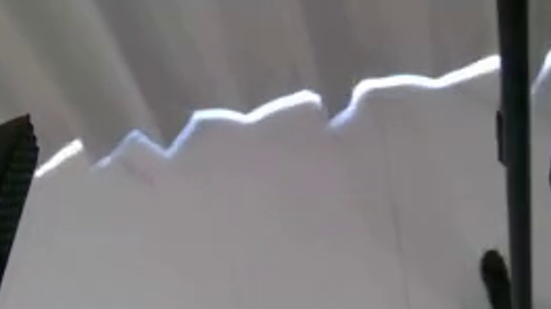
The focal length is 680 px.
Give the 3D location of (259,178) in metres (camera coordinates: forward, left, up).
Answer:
(1.447, 0.034, -0.052)

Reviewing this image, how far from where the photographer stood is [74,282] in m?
1.372

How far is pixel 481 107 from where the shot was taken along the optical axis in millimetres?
1428

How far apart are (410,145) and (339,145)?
149mm

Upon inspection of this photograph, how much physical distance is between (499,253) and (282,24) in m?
0.612

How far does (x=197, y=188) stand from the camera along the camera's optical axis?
147.2 cm

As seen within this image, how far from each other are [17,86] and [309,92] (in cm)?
64.2

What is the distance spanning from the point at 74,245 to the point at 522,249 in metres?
0.973

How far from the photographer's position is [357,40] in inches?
57.59

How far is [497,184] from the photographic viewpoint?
1277mm

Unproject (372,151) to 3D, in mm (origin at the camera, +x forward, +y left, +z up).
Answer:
(1424, -200, 5)

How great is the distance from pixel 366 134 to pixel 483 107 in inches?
9.59

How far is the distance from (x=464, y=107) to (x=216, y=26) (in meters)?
0.545

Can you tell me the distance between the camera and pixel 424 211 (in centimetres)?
128.5

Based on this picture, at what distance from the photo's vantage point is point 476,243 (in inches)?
47.66

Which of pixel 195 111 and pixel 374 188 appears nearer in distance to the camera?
pixel 374 188

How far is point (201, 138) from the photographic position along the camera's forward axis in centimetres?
157.3

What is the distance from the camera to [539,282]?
1132mm

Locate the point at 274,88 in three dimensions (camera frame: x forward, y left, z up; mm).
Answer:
(1539, 3, 147)
